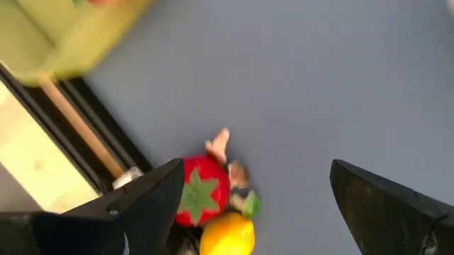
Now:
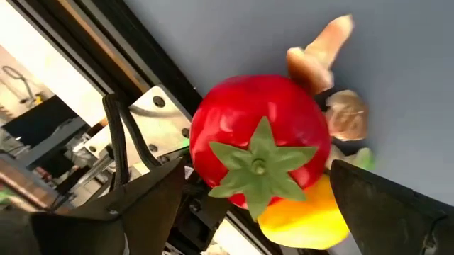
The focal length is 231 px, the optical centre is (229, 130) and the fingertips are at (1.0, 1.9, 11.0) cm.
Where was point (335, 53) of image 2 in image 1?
[224, 146]
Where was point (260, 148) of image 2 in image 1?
[195, 182]
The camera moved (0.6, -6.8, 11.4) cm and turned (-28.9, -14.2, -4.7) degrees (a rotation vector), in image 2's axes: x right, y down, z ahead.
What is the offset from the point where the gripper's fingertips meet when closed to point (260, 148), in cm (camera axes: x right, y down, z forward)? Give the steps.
Match in image 1: (195, 182)
Lens distortion: small
Corrected for the turn = (195, 182) rotated by (28.9, 14.2, 4.7) degrees = (254, 62)
Parallax in y = 62 − 148 = -86 px
Pixels from centre = 62 − 130 = -68 px
Depth = (focal length × move down − pixels from centre × move ahead) / parallax = (231 × (-6.8) − (-68) × 11.4) / (-86) = (-1570.8 − (-775.2)) / (-86) = -795.6 / (-86) = 9.3 cm
Right of the camera = (x − centre x) × depth / focal length = (260 − 229) × 9.3 / 231 = 1.2 cm
Down from the camera = (y − centre y) × depth / focal length = (148 − 130) × 9.3 / 231 = 0.7 cm
Offset = (right, down, depth) − fingertips = (1.2, 0.7, 9.3) − (1.0, 1.9, 11.0) = (0.2, -1.2, -1.7) cm
Between the fingers? maybe
